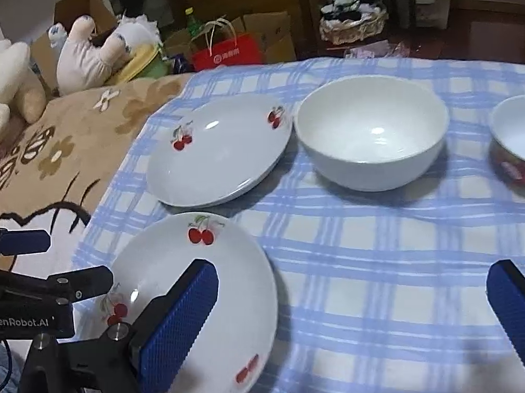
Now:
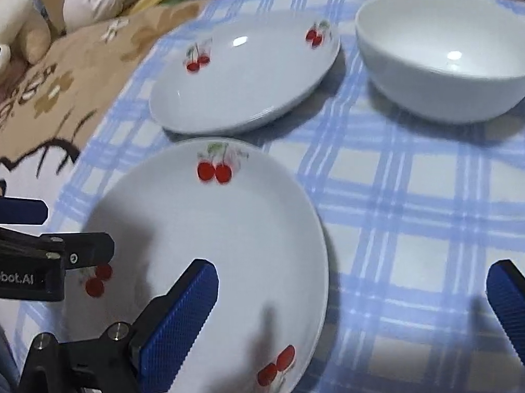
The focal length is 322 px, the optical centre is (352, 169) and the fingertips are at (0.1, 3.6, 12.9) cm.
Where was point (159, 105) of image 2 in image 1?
[154, 179]
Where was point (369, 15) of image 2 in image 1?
[307, 110]
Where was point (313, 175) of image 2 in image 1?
[271, 237]
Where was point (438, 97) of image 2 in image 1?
[359, 176]
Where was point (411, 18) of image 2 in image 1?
[343, 107]
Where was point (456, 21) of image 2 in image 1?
[381, 102]
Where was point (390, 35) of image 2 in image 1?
[325, 125]
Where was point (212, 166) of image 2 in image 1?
[199, 232]
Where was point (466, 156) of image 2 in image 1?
[383, 217]
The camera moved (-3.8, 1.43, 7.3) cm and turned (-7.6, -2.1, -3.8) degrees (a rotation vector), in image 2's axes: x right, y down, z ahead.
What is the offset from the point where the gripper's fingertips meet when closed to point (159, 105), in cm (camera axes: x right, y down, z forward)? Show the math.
Same point in image 1: (154, 179)
Lens distortion: too large to triangulate
Depth ≈ 25.3 cm
Right of the camera ≈ -17.8 cm
Down from the camera ≈ -6.0 cm
From the fingertips = (right, down, depth) − fingertips = (-17.8, -6.0, 25.3) − (0.1, 3.6, 12.9) = (-17.9, -9.6, 12.4) cm
Between the fingers? no
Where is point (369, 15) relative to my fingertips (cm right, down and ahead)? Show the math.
Same point in image 1: (307, 110)
Lens distortion: too large to triangulate
Depth ≈ 21.8 cm
Right of the camera ≈ 1.3 cm
Down from the camera ≈ -11.4 cm
From the fingertips = (right, down, depth) − fingertips = (1.3, -11.4, 21.8) − (0.1, 3.6, 12.9) = (1.2, -15.0, 8.9) cm
Between the fingers? no
